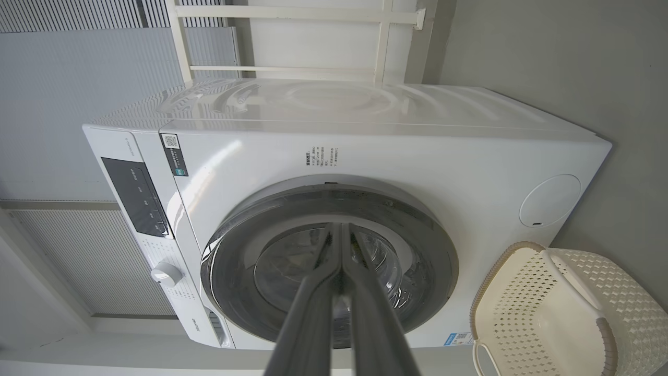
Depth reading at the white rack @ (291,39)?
The depth is 0.903 m.
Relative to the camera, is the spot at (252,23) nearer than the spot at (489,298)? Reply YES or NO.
NO.
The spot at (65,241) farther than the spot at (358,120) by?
About 0.757 m.
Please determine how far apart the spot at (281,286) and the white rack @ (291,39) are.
Best guess: 0.819 m.
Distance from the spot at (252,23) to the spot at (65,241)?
Around 1.294 m.
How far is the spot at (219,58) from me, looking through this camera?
0.904 m or so.
